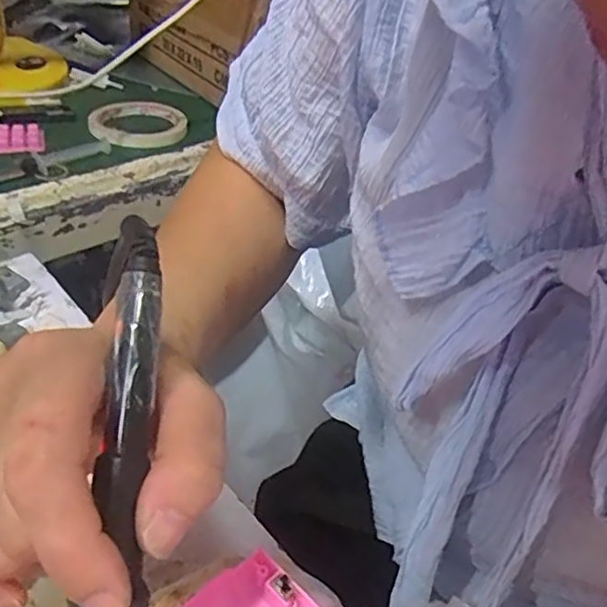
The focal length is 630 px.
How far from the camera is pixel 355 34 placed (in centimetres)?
27.0

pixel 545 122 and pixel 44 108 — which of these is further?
pixel 44 108

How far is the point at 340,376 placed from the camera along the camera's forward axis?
2.584ft

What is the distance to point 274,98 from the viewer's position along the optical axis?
0.339 meters

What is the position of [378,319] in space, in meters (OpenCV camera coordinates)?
(0.035, 0.008, 0.298)

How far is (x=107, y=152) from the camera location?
604mm

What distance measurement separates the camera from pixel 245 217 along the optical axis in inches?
14.35

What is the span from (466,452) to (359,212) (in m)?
0.119

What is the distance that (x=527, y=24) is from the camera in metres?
0.210

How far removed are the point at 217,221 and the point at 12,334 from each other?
0.154m

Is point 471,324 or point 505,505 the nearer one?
point 471,324

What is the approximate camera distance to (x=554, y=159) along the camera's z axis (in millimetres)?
207

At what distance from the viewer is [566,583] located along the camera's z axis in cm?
26.1

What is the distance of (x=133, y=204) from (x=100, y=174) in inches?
1.72

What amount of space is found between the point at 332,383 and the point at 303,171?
19.38 inches

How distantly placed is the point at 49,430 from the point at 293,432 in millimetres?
741

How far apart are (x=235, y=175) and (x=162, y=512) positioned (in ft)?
0.837

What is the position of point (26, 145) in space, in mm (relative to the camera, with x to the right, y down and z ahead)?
(-264, -150, 595)

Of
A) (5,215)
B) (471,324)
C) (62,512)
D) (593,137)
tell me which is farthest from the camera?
(5,215)

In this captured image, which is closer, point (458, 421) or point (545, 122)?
point (545, 122)

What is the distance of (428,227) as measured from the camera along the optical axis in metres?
0.255

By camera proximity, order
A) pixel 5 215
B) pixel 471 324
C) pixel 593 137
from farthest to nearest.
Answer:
pixel 5 215 > pixel 471 324 > pixel 593 137

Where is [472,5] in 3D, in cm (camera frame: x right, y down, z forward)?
(5.4, -9.5, 21.0)
